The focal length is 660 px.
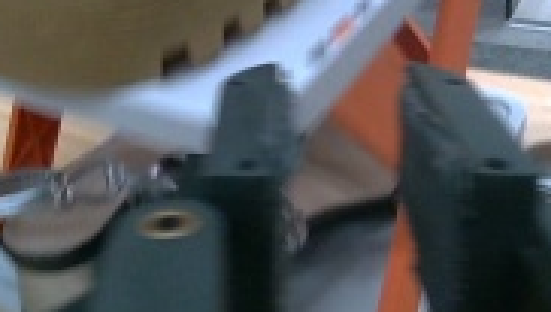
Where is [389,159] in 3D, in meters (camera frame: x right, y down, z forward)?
(0.039, 0.001, 0.224)

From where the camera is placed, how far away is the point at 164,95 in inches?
6.51

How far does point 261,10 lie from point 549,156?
0.831 feet

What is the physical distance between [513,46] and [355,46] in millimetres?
1535

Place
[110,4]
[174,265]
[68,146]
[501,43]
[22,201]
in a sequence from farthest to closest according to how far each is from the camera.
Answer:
[501,43]
[68,146]
[22,201]
[110,4]
[174,265]

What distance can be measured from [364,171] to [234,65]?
0.19m

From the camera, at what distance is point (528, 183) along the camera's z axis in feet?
0.25

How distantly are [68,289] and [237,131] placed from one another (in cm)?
23.9

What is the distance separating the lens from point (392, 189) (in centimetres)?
33.4

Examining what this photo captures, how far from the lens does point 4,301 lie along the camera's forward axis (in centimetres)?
34.5

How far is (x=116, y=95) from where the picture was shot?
6.71 inches

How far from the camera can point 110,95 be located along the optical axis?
0.17m

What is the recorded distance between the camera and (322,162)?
1.155 feet

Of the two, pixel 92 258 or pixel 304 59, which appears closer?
pixel 304 59

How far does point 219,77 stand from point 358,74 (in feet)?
0.13

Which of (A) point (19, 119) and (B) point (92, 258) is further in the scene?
(A) point (19, 119)

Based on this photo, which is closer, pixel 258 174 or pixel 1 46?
pixel 258 174

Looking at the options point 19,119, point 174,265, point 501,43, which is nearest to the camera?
point 174,265

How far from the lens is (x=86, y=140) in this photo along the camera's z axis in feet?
1.51

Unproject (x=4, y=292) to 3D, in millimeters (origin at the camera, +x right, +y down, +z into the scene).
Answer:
(-139, 69, 350)

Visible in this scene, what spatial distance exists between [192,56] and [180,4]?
0.047 ft

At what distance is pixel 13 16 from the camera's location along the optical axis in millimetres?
162

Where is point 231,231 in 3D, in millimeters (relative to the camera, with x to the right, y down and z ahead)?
(-5, 9, 78)
